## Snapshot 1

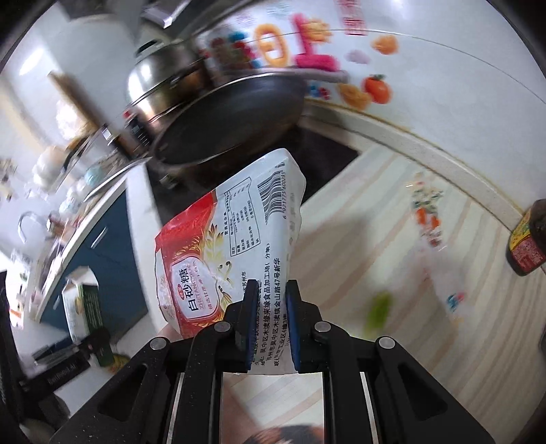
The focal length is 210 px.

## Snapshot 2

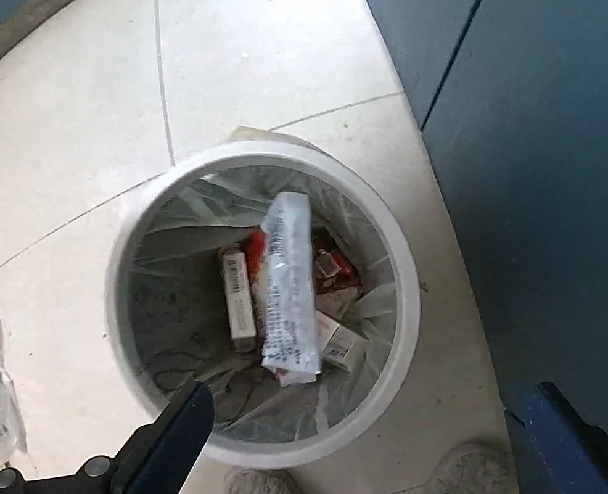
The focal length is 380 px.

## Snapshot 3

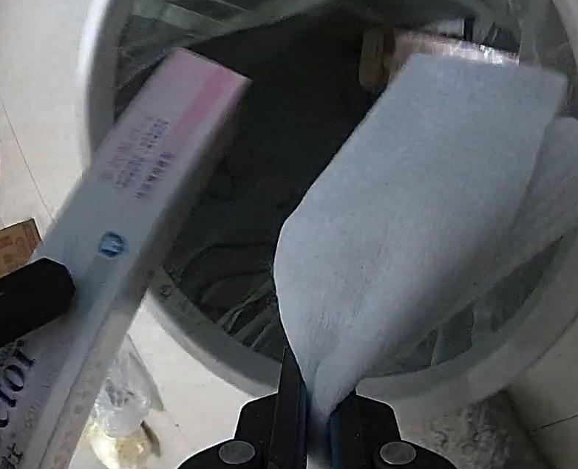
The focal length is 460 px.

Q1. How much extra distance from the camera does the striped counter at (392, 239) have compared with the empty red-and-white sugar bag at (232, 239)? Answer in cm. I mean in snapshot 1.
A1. About 12.9 centimetres.

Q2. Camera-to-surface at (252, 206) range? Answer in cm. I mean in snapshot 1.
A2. Maybe 13.2 centimetres.

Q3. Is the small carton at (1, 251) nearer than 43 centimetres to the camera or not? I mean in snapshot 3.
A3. no

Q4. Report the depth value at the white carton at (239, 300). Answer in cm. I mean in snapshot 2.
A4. Somewhere near 39.2 centimetres.

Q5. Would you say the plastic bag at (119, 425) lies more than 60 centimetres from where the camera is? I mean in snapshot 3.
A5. yes

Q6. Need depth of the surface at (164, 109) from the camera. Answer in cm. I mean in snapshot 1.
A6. About 49.3 centimetres.

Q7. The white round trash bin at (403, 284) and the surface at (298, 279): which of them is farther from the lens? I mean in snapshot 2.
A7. The surface at (298, 279) is farther.

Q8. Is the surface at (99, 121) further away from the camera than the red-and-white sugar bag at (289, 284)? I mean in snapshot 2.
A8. yes

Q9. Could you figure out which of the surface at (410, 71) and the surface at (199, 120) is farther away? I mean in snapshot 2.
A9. The surface at (199, 120) is further.

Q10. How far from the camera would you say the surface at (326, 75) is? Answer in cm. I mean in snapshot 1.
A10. 35.4 centimetres.

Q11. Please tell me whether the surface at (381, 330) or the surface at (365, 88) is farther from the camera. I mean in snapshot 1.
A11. I think the surface at (365, 88).

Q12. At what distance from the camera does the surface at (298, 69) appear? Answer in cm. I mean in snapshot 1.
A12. I'd estimate 39.7 centimetres.

